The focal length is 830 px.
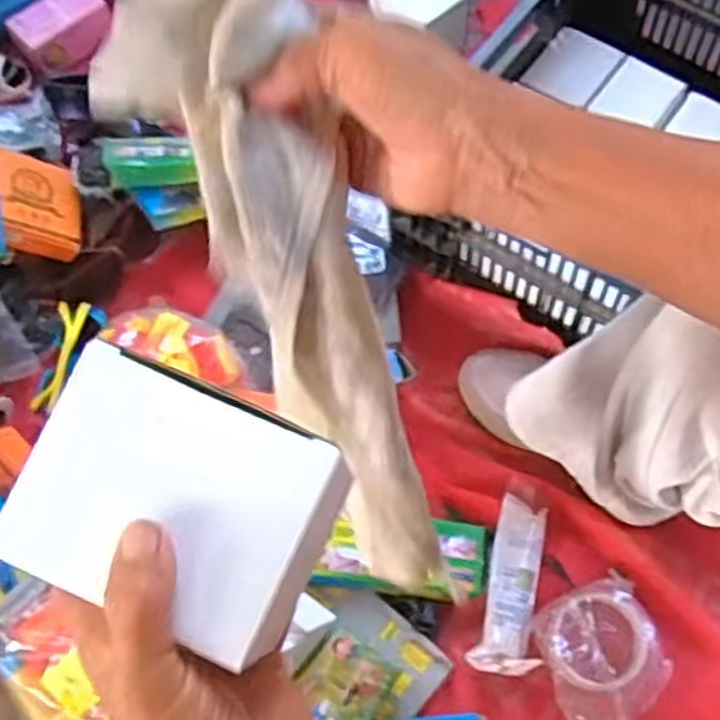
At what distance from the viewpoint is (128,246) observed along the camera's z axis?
913 mm

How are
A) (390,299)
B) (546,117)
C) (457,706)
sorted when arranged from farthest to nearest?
(390,299) → (457,706) → (546,117)

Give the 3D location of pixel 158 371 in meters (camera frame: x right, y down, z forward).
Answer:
(-0.068, 0.004, 0.287)

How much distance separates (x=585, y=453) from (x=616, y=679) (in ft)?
0.654

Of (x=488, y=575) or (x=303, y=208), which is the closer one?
(x=303, y=208)

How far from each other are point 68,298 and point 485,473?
47.6cm

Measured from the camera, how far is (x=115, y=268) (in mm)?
908

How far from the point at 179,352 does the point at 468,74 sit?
1.678 ft

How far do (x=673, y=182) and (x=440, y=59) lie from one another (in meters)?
0.101

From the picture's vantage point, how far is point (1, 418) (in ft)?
2.803

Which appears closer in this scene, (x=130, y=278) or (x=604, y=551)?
(x=604, y=551)

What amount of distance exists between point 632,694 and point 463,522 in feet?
0.698

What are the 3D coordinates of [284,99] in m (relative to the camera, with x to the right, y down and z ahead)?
(-0.029, -0.102, 0.340)

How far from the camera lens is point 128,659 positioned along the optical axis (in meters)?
0.249

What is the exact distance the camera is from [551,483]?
779 mm

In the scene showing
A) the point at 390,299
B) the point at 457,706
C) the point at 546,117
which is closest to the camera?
the point at 546,117

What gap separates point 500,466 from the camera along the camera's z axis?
0.797m

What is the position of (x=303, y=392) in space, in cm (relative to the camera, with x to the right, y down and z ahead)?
(-3.1, 1.9, 45.9)

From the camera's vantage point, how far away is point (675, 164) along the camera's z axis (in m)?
0.321

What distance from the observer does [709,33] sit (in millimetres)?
911

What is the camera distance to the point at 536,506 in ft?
2.523

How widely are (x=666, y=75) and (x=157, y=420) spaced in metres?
0.778

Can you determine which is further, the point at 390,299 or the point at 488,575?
the point at 390,299
